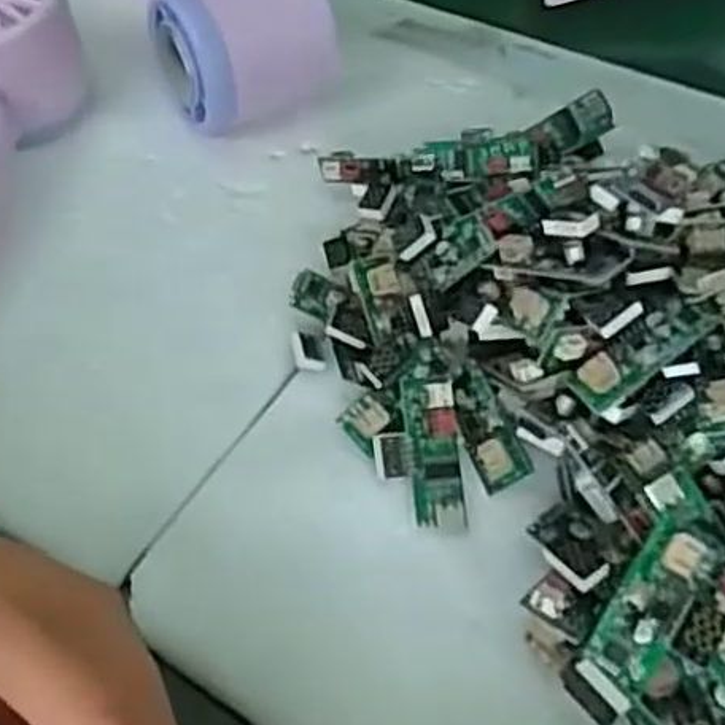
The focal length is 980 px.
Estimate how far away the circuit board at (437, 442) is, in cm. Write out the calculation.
Opposite edges: (425, 372), (441, 532)
Physical size ≈ 4.3 cm
Size in the image = sqrt((441 - 425)^2 + (532 - 372)^2) = 161 px
Depth = focal length * physical size / size in the image = 980 * 4.3 / 161 = 26.2 cm
